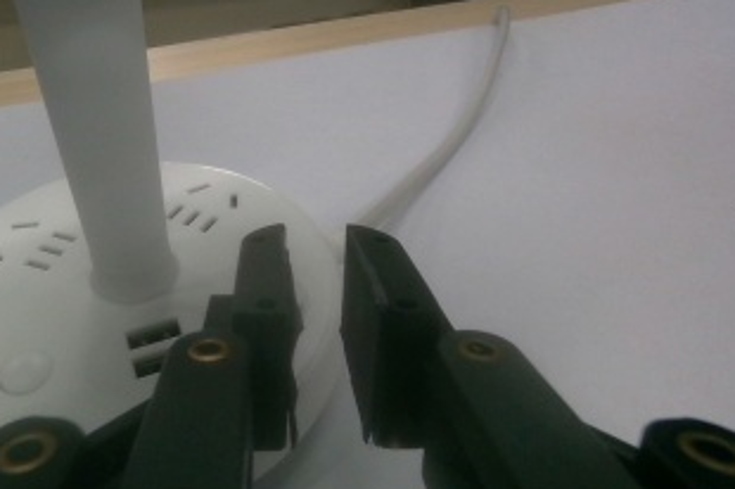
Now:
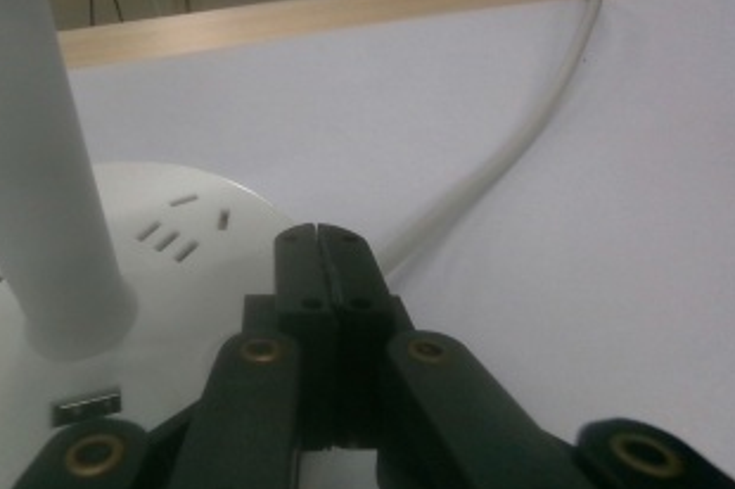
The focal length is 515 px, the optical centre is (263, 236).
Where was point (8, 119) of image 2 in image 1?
[116, 107]
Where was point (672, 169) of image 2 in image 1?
[571, 155]
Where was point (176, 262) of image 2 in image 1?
[202, 232]
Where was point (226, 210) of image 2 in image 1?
[234, 194]
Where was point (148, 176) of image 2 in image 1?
[164, 172]
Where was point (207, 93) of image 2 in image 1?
[189, 112]
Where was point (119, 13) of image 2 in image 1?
hidden
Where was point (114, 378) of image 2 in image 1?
[171, 313]
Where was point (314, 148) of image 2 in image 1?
[288, 152]
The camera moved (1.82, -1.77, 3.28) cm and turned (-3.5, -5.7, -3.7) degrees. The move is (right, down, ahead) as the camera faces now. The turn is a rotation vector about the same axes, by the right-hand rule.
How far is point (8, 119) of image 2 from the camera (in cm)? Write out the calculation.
Same point in image 1: (116, 107)
Lens distortion: small
With the camera's turn undone = (116, 107) rotated by (3.5, 5.7, 3.7) degrees = (177, 69)
Shift in x = 177 - 8 = 169 px
Pixels from centre = 177 - 263 = -86 px
Depth = (focal length · move right - pixels from centre · move ahead) / shift = (515 · 1.82 - (-86) · 3.28) / 169 = (937.3 - (-282.08)) / 169 = 1219.38 / 169 = 7.2 cm
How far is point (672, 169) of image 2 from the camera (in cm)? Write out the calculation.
Same point in image 1: (571, 155)
Lens distortion: small
With the camera's turn undone = (571, 155) rotated by (3.5, 5.7, 3.7) degrees = (655, 139)
Shift in y = 139 - 169 = -30 px
Pixels from centre = 139 - 236 = -97 px
Depth = (focal length · move down - pixels from centre · move ahead) / shift = (515 · (-1.77) - (-97) · 3.28) / (-30) = (-911.55 - (-318.16)) / (-30) = -593.39 / (-30) = 19.8 cm
